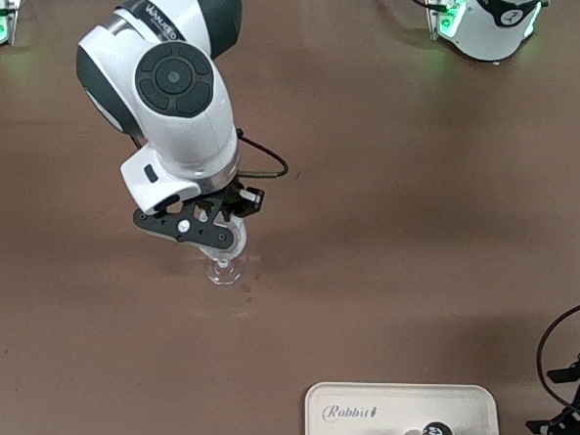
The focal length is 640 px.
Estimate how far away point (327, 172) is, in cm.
119.9
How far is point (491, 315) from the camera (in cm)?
109.5
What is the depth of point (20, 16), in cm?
133.6
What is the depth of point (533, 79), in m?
1.259
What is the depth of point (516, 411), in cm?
104.0
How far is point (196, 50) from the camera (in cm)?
55.8
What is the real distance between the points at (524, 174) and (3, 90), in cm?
101.4
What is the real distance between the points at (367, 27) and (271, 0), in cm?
20.4
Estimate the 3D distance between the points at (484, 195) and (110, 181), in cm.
69.0
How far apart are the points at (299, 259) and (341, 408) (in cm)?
26.6
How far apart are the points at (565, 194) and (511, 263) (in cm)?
18.4
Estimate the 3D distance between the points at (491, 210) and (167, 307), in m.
0.608
